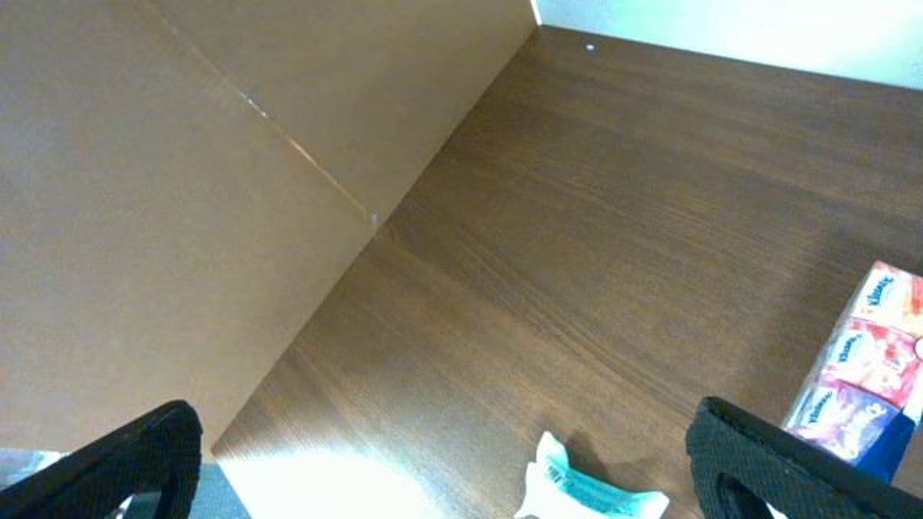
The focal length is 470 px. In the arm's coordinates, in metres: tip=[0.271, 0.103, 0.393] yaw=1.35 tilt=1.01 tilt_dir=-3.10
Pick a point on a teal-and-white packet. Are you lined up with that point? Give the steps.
Teal-and-white packet: pixel (566, 496)
Going straight down, the gripper lands at: (627, 496)
Gap right in the image ≈ -0.050 m
Gap up in the image ≈ 0.000 m
Image right, in the arm's axes = (cos(yaw), sin(yaw)) = (cos(1.35), sin(1.35)) = (0.219, 0.976)
Image up, in the arm's axes = (-sin(yaw), cos(yaw)) = (-0.976, 0.219)
Move = gap right × image right + gap up × image up = -0.050 × (0.219, 0.976) + 0.000 × (-0.976, 0.219) = (-0.011, -0.049) m
Goal = tip + move = (0.271, 0.103) + (-0.011, -0.049) = (0.260, 0.054) m
Distance to move = √((-0.011)² + (-0.049)²) = 0.050 m
Lined up (within 0.02 m)? 0.050 ≥ 0.02, so no
